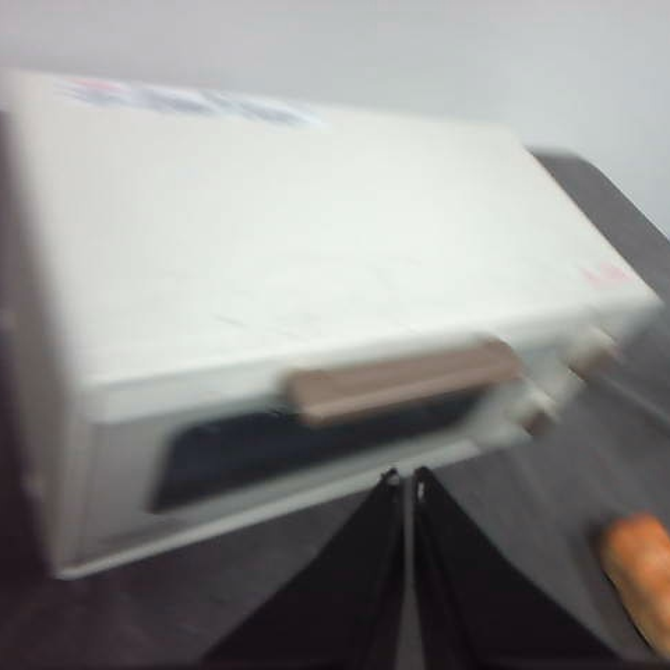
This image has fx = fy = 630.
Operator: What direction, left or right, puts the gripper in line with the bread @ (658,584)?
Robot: Right, that's it.
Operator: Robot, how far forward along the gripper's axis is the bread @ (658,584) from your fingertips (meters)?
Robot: 0.288 meters forward.
